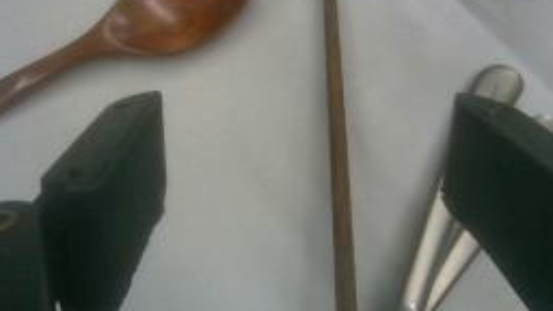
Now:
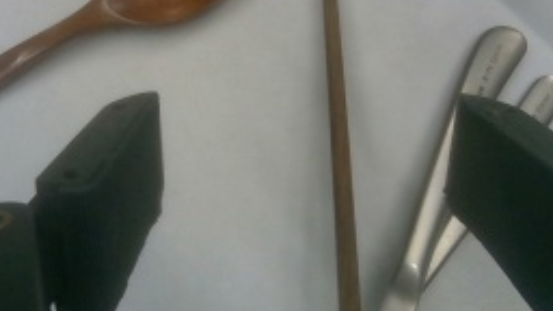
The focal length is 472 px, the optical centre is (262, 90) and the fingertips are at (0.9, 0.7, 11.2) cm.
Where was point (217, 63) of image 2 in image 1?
[218, 94]
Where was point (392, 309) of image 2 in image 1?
out of view
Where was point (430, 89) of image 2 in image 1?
[429, 127]
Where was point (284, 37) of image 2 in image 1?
[285, 69]
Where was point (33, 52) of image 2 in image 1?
[33, 78]
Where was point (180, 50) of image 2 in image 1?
[182, 81]
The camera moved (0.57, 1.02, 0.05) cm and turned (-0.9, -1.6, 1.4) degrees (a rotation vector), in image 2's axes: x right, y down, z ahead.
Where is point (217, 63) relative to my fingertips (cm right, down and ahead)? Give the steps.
Same point in image 1: (218, 94)
Lens distortion: small
With the camera's turn undone = (218, 94) rotated by (0.9, 1.6, -1.4) degrees = (231, 87)
Shift in y = 87 - 63 = 24 px
Pixels from centre = 87 - 90 = -3 px
Depth = (focal length * move down - pixels from centre * move ahead) / shift = (472 * 1.02 - (-3) * 0.05) / 24 = (481.44 - (-0.15)) / 24 = 481.59 / 24 = 20.1 cm
Right of the camera = (x - centre x) * depth / focal length = (217 - 262) * 20.1 / 472 = -1.9 cm
Down from the camera = (y - centre y) * depth / focal length = (63 - 90) * 20.1 / 472 = -1.1 cm
Offset = (right, down, depth) - fingertips = (-1.9, -1.1, 20.1) - (0.9, 0.7, 11.2) = (-2.8, -1.8, 8.9) cm
Between the fingers? no
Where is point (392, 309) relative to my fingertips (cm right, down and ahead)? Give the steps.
Same point in image 1: out of view, so can't triangulate
Depth by eye: about 15.7 cm
Right of the camera = (x - centre x) * depth / focal length = (392 - 262) * 15.7 / 472 = 4.3 cm
Down from the camera = (y - centre y) * depth / focal length = (309 - 90) * 15.7 / 472 = 7.3 cm
Offset = (right, down, depth) - fingertips = (4.3, 7.3, 15.7) - (0.9, 0.7, 11.2) = (3.4, 6.6, 4.5) cm
Between the fingers? no
